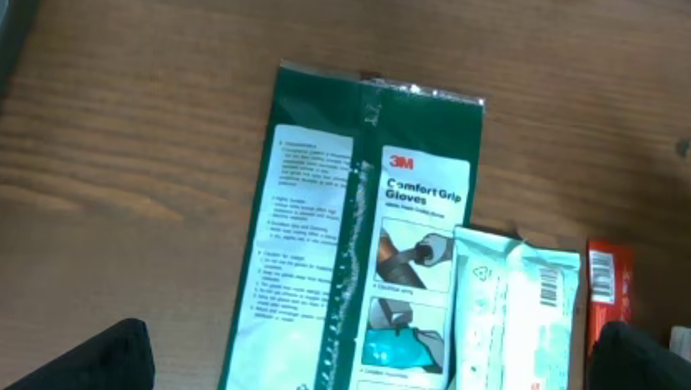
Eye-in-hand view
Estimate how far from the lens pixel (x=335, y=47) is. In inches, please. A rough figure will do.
14in
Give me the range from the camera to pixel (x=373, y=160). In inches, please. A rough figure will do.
14in
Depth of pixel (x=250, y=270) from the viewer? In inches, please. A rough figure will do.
13in
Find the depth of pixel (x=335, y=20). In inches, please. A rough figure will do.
14in
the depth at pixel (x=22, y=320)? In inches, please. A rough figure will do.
13in
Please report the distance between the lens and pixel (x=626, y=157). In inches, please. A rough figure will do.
15in
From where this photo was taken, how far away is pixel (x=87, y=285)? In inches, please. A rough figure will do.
13in
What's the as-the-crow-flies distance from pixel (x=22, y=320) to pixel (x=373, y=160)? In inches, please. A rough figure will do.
9in
